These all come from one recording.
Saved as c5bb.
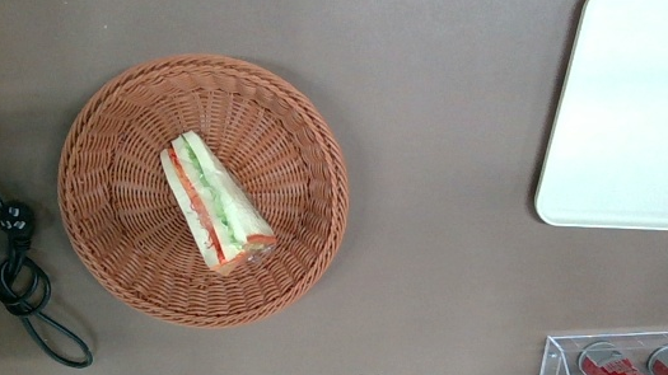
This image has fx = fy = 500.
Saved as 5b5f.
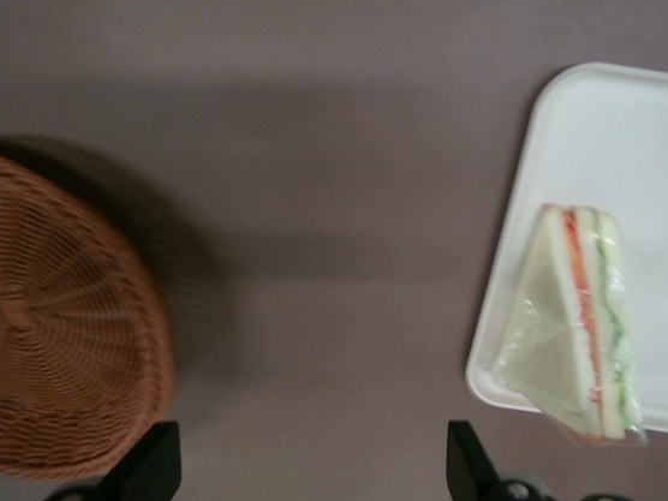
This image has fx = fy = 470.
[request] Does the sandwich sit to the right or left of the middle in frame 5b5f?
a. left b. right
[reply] b.
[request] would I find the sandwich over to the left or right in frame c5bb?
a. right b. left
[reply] b.
